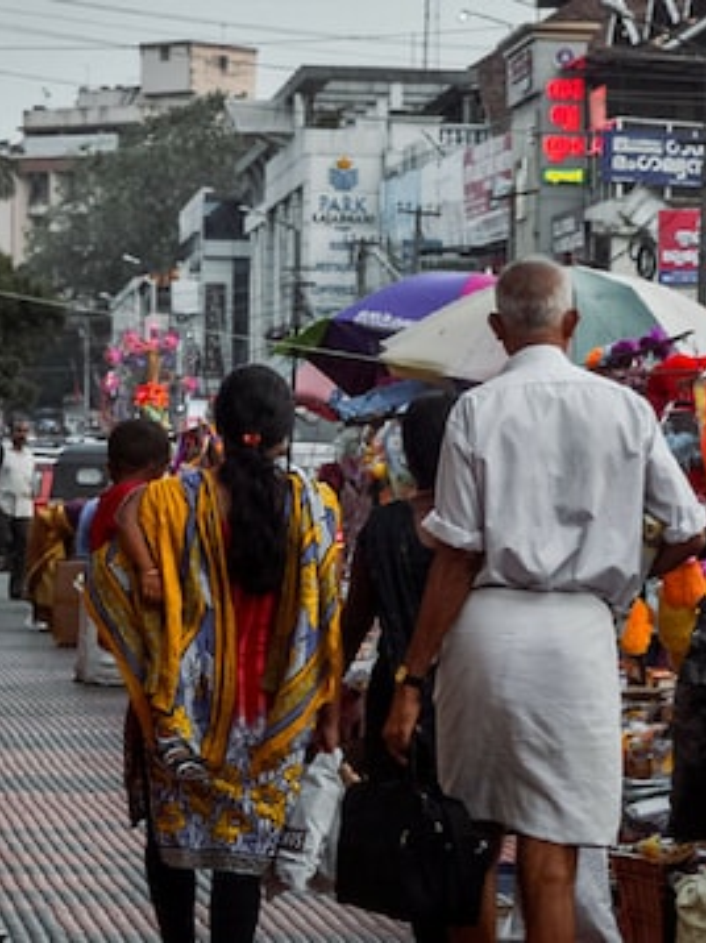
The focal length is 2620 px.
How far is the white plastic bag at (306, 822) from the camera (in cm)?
698.0
